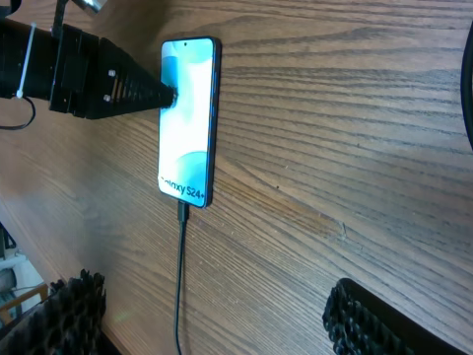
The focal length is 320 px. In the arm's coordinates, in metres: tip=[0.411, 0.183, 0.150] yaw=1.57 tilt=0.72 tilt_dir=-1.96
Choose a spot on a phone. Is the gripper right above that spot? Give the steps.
Phone: pixel (191, 54)
Where the gripper would land: (372, 196)
Error right in the image ≈ -0.164 m
Error up in the image ≈ 0.109 m
Image right, in the arm's axes = (cos(yaw), sin(yaw)) = (cos(1.57), sin(1.57)) = (0.001, 1.000)
Image up, in the arm's axes = (-sin(yaw), cos(yaw)) = (-1.000, 0.001)
Move = error right · image right + error up · image up = -0.164 · (0.001, 1.000) + 0.109 · (-1.000, 0.001) = (-0.109, -0.164) m
Goal = tip + move = (0.411, 0.183) + (-0.109, -0.164) = (0.302, 0.019) m
Length of the move = √((-0.109)² + (-0.164)²) = 0.197 m
Lined up (within 0.02 m)? 0.197 ≥ 0.02, so no
